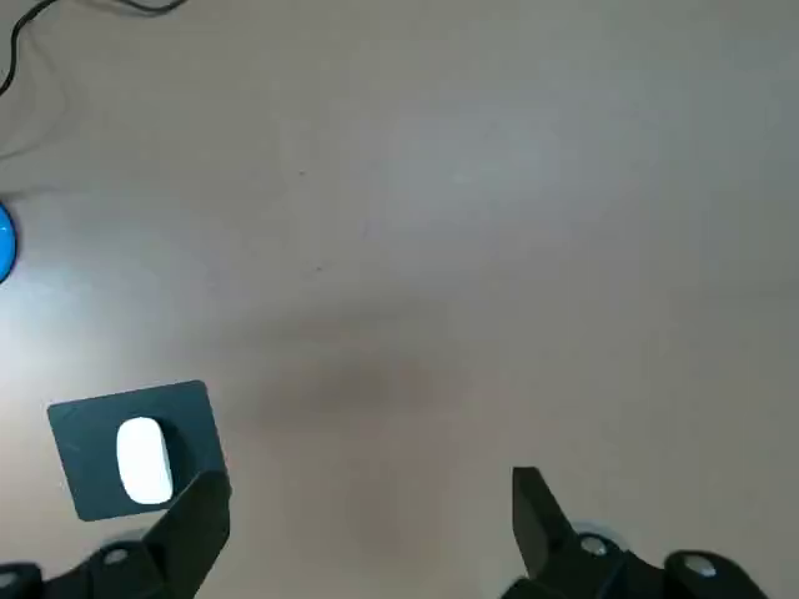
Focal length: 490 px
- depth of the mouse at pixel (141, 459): 0.588 meters
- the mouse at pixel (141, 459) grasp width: 0.063 meters
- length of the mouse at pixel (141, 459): 0.112 meters
